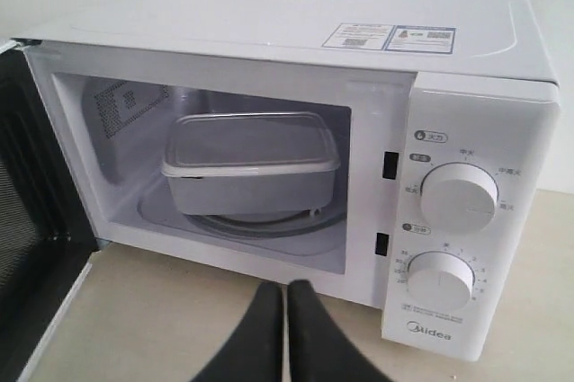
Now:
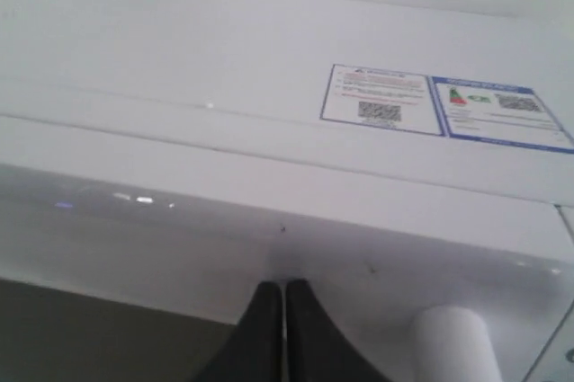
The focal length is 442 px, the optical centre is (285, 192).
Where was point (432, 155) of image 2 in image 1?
[364, 62]
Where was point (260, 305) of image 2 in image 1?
on the gripper
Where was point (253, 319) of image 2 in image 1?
on the gripper
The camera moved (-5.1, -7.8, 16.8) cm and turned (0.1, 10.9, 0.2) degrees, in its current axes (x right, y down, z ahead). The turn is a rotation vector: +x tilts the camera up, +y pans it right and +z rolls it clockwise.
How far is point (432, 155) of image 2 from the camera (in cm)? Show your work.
Match in image 1: (364, 62)
Lens distortion: small
Corrected for the turn = (364, 62) rotated by (-0.1, -10.9, -0.2) degrees = (279, 65)
Disparity in x = 279 − 432 = -153 px
Pixels from centre = 279 − 285 = -6 px
Depth = (focal length × move right − pixels from centre × move ahead) ÷ disparity = (442 × (-5.1) − (-6) × 16.8) ÷ (-153) = (-2254.2 − (-100.8)) ÷ (-153) = -2153.4 ÷ (-153) = 14.1 cm
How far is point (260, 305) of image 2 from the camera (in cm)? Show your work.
Match in image 1: it moves with the camera, so can't triangulate
Depth ≈ 10.0 cm
